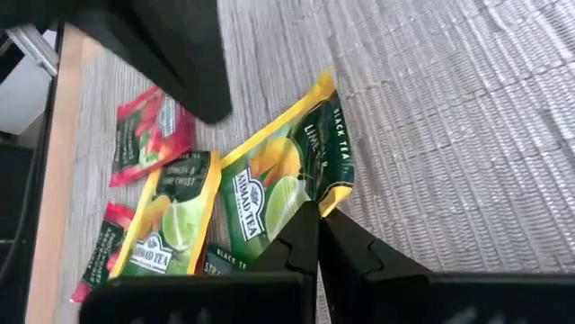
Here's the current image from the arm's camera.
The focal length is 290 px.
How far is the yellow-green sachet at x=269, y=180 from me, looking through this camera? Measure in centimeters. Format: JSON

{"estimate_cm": 13.5}

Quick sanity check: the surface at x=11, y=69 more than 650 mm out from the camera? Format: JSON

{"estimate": false}

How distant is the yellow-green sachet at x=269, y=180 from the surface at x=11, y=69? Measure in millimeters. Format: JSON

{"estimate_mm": 534}

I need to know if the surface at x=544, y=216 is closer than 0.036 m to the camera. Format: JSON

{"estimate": false}

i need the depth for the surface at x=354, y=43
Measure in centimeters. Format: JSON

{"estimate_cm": 13.1}

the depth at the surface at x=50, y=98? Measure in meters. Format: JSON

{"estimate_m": 0.322}

